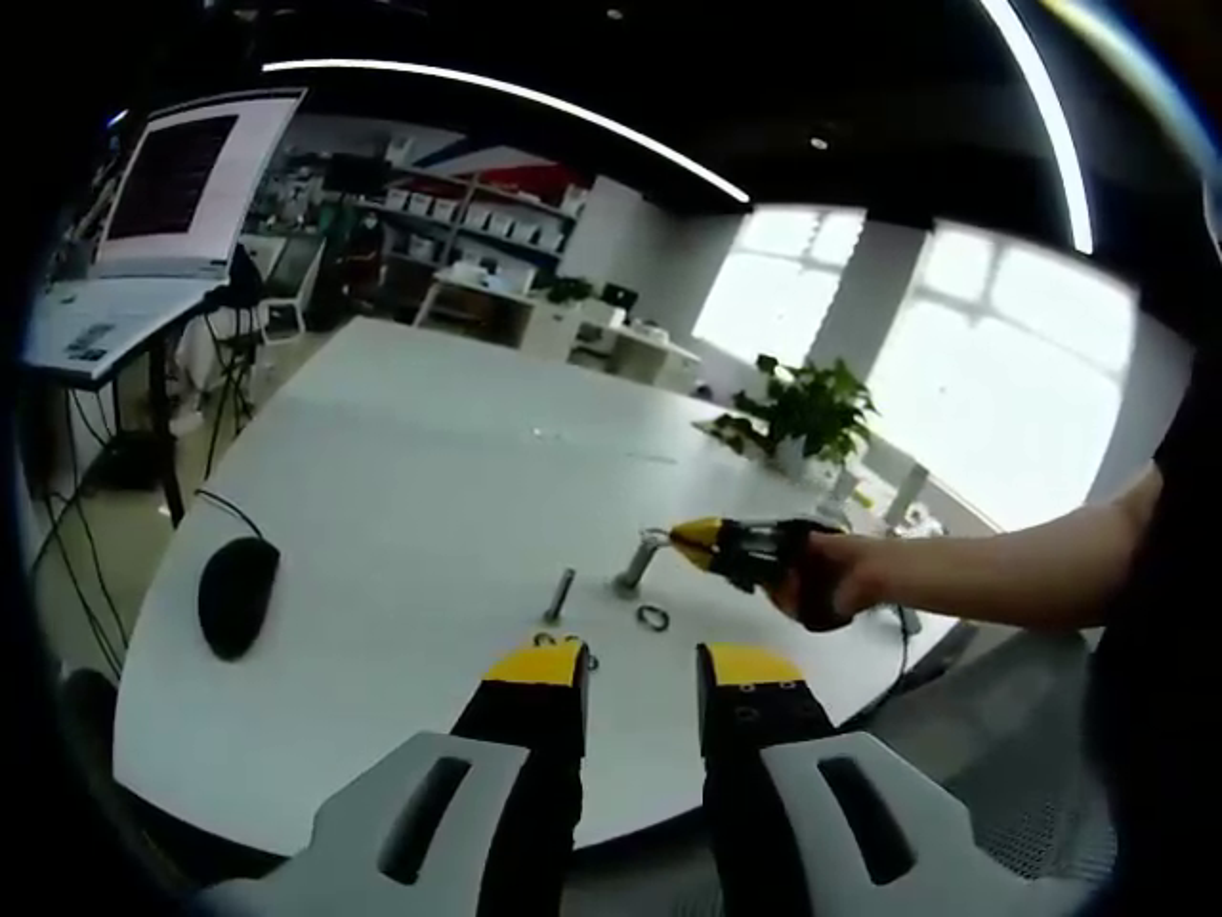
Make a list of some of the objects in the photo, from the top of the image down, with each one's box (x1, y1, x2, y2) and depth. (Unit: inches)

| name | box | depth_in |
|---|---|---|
| green potted plant | [546, 277, 594, 306] | 132.9 |
| computer monitor | [601, 283, 638, 313] | 158.6 |
| green potted plant | [712, 355, 874, 466] | 39.7 |
| metal bolt | [611, 529, 670, 598] | 15.0 |
| black ring | [636, 604, 670, 632] | 15.1 |

